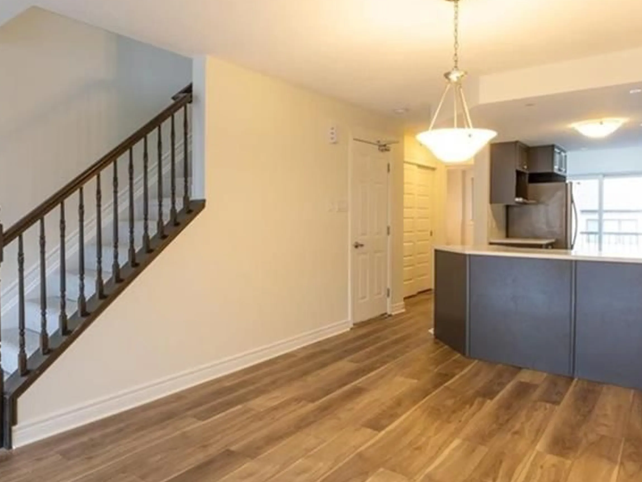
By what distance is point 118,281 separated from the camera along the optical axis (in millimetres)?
2950

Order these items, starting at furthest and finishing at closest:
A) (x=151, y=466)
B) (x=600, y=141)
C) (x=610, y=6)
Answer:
(x=600, y=141)
(x=610, y=6)
(x=151, y=466)

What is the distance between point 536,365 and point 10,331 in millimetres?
3880

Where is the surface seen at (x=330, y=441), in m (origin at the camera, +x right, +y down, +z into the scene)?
(0.04, 1.06, 2.64)

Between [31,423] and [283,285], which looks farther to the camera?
[283,285]

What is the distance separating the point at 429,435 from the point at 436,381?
0.93 meters

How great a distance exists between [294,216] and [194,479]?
2.55 metres

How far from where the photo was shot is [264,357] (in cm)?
410

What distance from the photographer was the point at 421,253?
742 cm

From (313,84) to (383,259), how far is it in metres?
2.34

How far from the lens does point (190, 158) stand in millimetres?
4119

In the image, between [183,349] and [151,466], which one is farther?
[183,349]

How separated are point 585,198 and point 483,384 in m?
5.91

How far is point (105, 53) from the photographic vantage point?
398 centimetres

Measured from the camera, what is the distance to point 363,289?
542 centimetres

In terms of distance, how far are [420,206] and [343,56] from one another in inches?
156

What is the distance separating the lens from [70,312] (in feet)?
9.81

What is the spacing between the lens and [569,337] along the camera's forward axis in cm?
386

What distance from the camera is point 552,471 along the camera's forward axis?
2395 millimetres

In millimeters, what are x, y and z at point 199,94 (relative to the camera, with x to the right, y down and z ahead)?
(-906, -1087, 3525)

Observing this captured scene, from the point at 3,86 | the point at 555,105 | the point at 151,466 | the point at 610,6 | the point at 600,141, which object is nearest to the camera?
the point at 151,466

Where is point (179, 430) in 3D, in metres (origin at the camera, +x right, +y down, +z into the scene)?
(-0.80, 1.06, 2.73)
